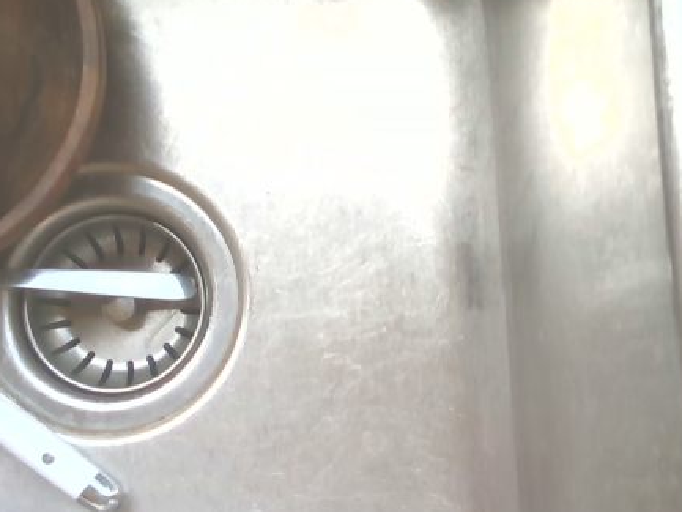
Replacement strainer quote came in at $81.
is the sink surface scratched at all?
Yes, there are light scratches across the metal.
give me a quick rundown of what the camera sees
The view looks down into a shiny metal sink with a slotted strainer on the left. A brown round-edged item sits in the upper left corner, a pale flat strip lies across the strainer, and a white handle with a metal end pokes in at the lower left. Bright light reflects off the top of the basin.
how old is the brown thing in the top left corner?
Can't tell its age from a photo.
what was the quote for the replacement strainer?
$81
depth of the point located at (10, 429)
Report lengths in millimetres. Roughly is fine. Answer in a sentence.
From the look of it, the point located at (10, 429) is 379 mm from the camera.
